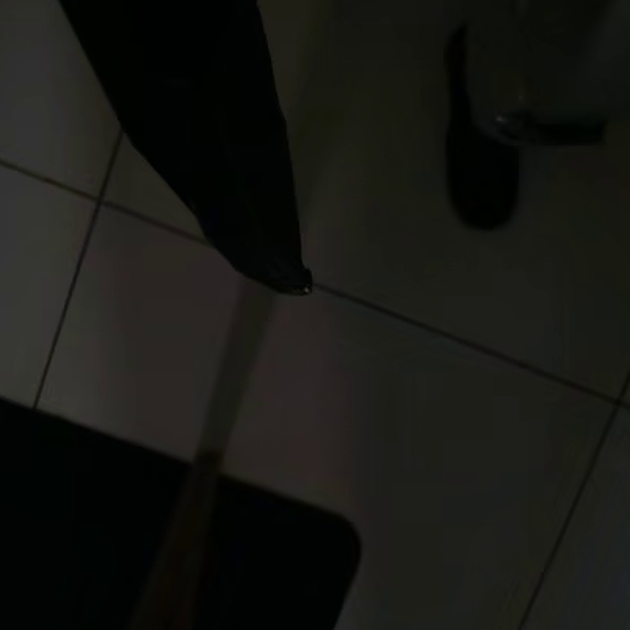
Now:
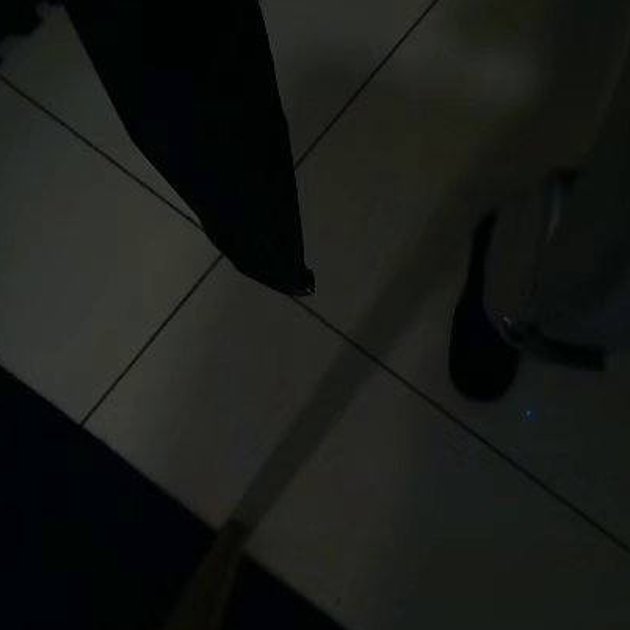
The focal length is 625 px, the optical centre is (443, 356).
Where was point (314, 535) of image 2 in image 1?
[278, 444]
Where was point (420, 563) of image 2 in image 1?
[379, 442]
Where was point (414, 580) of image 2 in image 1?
[378, 457]
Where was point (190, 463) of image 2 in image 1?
[146, 413]
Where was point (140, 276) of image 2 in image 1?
[27, 254]
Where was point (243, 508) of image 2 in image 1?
[208, 438]
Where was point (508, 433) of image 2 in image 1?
[425, 306]
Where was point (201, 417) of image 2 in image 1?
[139, 370]
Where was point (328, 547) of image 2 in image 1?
[294, 451]
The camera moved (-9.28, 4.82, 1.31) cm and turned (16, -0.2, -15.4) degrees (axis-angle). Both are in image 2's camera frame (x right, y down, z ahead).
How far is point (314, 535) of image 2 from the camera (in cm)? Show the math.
In image 1: (278, 444)
Lens distortion: small
Corrected for the turn = (278, 444) rotated by (-16, 0.2, 15.4) degrees = (225, 580)
Parallax in x = 225 - 314 = -89 px
Pixels from centre = 225 - 443 = -218 px
Depth = (focal length * move right - pixels from centre * move ahead) / parallax = (625 * (-9.28) - (-218) * 1.31) / (-89) = (-5800 - (-285.58)) / (-89) = -5514.42 / (-89) = 62.0 cm
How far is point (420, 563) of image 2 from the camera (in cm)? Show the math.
In image 1: (379, 442)
Lens distortion: small
Corrected for the turn = (379, 442) rotated by (-16, 0.2, 15.4) degrees = (330, 607)
Parallax in x = 330 - 420 = -90 px
Pixels from centre = 330 - 443 = -113 px
Depth = (focal length * move right - pixels from centre * move ahead) / parallax = (625 * (-9.28) - (-113) * 1.31) / (-90) = (-5800 - (-148.03)) / (-90) = -5651.97 / (-90) = 62.8 cm
